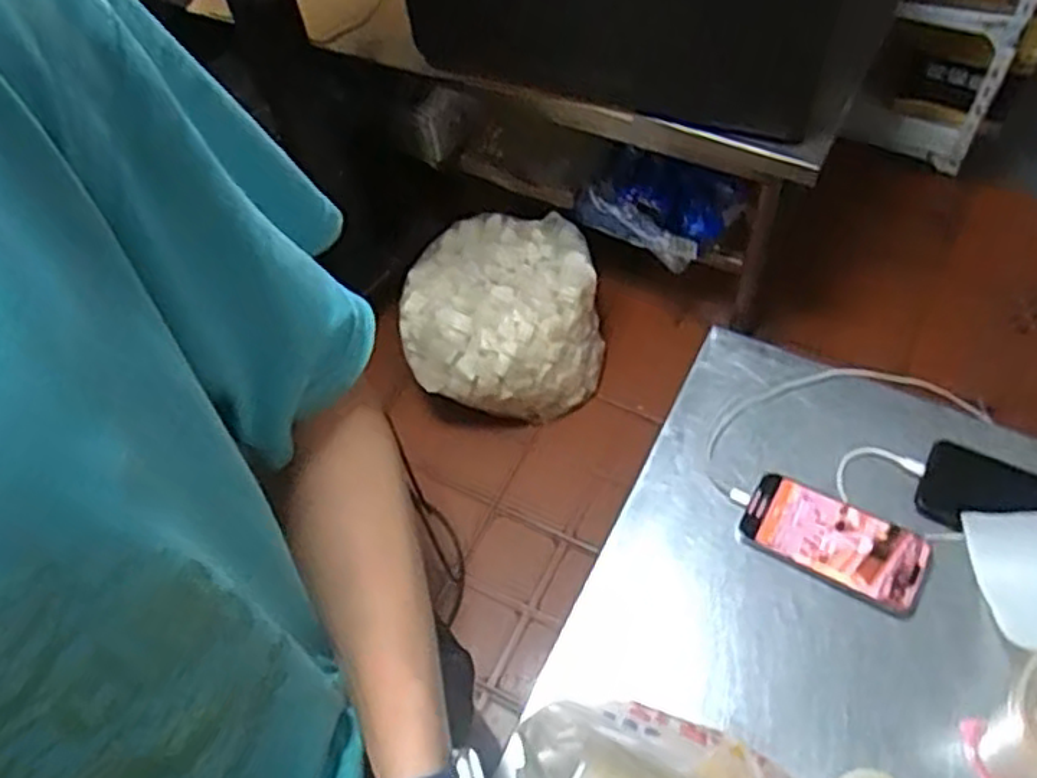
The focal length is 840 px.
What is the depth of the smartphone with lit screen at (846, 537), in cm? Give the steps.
Opposite edges: (748, 501), (923, 584)
True span ≈ 16.0 cm
Span in the image = √((923 − 748)² + (584 − 501)²) = 194 px
Depth = focal length × true span / span in the image = 840 × 16.0 / 194 = 69.3 cm
